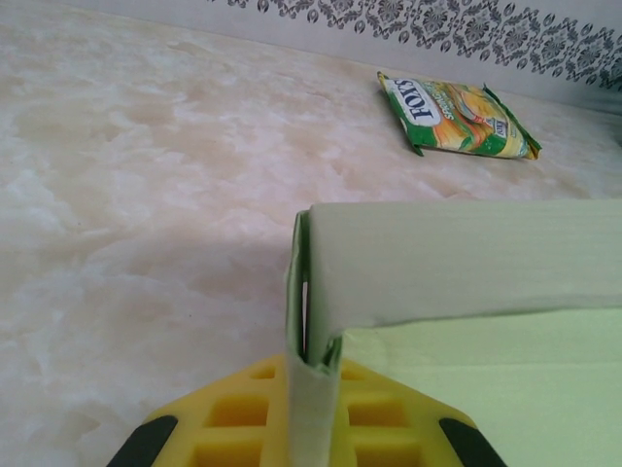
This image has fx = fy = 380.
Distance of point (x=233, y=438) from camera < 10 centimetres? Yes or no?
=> yes
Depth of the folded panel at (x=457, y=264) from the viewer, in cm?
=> 6.0 centimetres
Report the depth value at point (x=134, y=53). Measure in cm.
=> 38.0 centimetres
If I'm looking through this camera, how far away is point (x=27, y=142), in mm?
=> 260 millimetres
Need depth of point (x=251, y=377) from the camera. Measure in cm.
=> 7.8 centimetres
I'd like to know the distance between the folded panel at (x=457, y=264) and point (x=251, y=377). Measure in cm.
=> 4.6 centimetres
